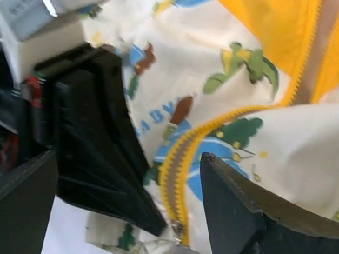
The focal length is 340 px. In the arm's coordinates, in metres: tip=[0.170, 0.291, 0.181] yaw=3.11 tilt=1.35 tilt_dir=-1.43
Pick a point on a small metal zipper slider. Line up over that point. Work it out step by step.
Small metal zipper slider: at (178, 231)
Spot straight below the gripper: (254, 208)
Offset right in the picture: about -0.028 m
Offset up in the picture: about -0.021 m
Picture right, in the arm's axes = (cos(yaw), sin(yaw)) = (cos(3.11), sin(3.11)) = (-1.000, 0.032)
Picture up, in the arm's axes = (-sin(yaw), cos(yaw)) = (-0.032, -1.000)
Move = offset right * picture right + offset up * picture up = -0.028 * (-1.000, 0.032) + (-0.021) * (-0.032, -1.000) = (0.029, 0.020) m
Goal = tip + move = (0.170, 0.291) + (0.029, 0.020) = (0.199, 0.311) m
Length of the move = sqrt(0.029^2 + 0.020^2) = 0.035 m
Lined up before moving (within 0.02 m)? 0.035 >= 0.02, so no
